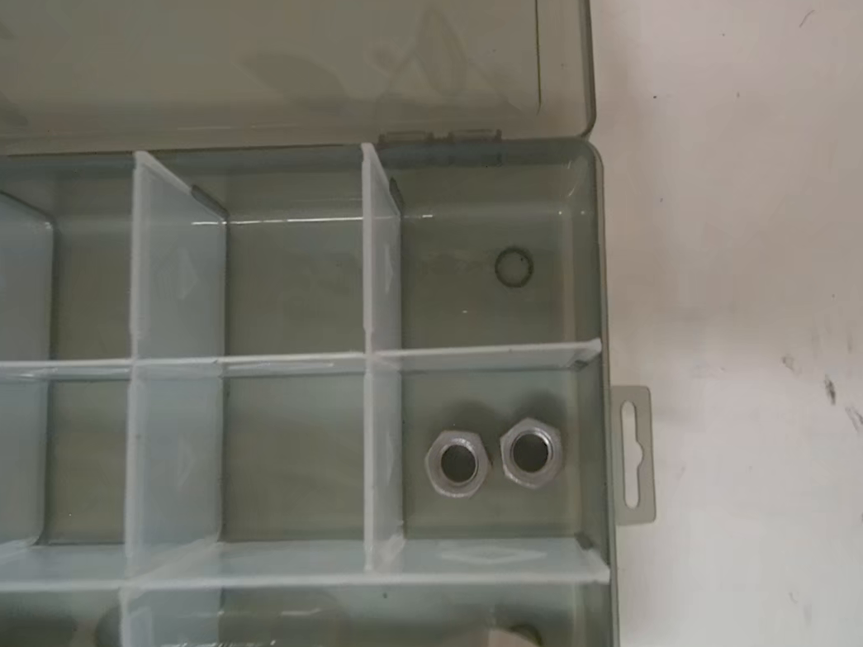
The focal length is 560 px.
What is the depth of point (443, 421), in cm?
22.0
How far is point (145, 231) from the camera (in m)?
0.18
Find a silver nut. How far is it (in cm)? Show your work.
Pixel: (531, 446)
Opposite edges: (500, 453), (562, 453)
Size in pixels = 562 - 500 = 62 px
Actual size ~ 2.3 cm
Distance = focal length * actual size / size in pixels = 560 * 2.3 / 62 = 20.8 cm
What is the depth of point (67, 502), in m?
0.22
